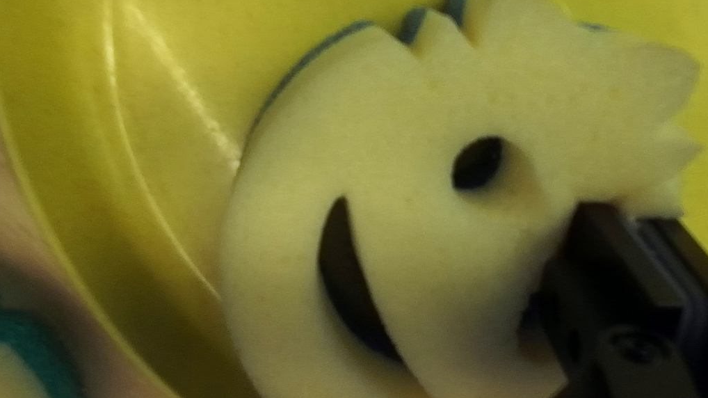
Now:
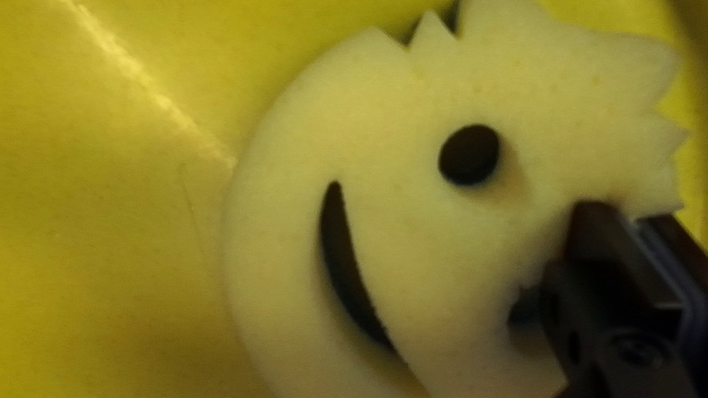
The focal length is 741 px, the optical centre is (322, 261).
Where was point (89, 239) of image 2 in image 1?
[352, 8]
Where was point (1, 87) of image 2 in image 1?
out of view
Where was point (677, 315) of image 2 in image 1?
on the gripper
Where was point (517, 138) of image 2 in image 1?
moved
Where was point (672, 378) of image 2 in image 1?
on the gripper
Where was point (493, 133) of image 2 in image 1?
moved
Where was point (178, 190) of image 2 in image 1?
out of view
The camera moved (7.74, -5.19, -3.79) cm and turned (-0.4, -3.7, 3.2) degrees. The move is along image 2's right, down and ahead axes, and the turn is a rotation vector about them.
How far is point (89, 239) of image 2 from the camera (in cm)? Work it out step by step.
In image 1: (352, 8)
Lens distortion: small
Corrected for the turn = (352, 8) rotated by (0.4, 3.7, -3.2) degrees = (386, -1)
Shift in x = 386 - 89 = 297 px
Pixels from centre = 386 - 322 = 64 px
Depth = (focal length * move right - pixels from centre * move ahead) / shift = (741 * 7.74 - 64 * (-3.79)) / 297 = (5735.34 - (-242.56)) / 297 = 5977.9 / 297 = 20.1 cm
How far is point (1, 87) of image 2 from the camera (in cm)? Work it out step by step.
In image 1: out of view, so can't triangulate
Depth ~ 18.7 cm
